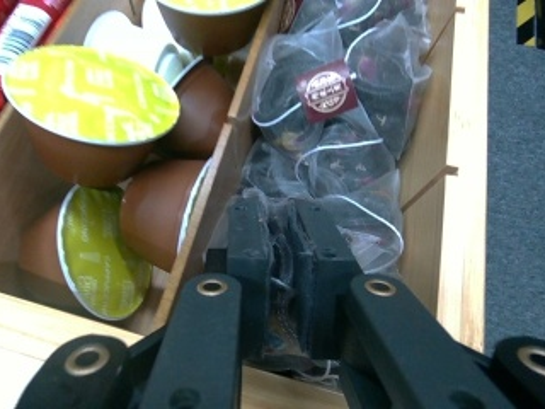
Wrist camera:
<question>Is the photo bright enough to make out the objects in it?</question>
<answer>Yes, the scene is lit well enough to see the objects clearly.</answer>
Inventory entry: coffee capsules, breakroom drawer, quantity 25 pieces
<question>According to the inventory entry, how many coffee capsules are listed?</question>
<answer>25 pieces</answer>
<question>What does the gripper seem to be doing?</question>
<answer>Picking up a tea bag</answer>
<question>In terms of depth, which comes first from the camera: the spot at x=339, y=171 or the wooden box at pixel x=469, y=196?</question>
<answer>The wooden box at pixel x=469, y=196</answer>
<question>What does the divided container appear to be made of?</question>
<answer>Light-coloured wood</answer>
